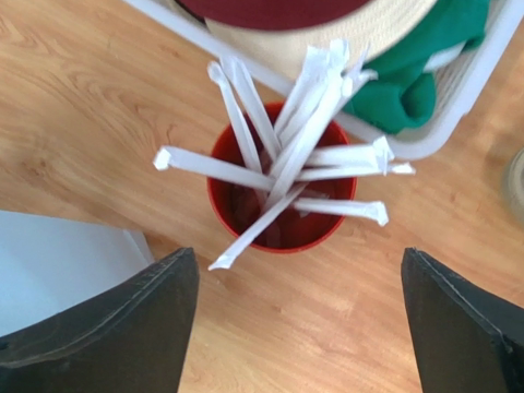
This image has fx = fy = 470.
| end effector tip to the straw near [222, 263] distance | 147 millimetres |
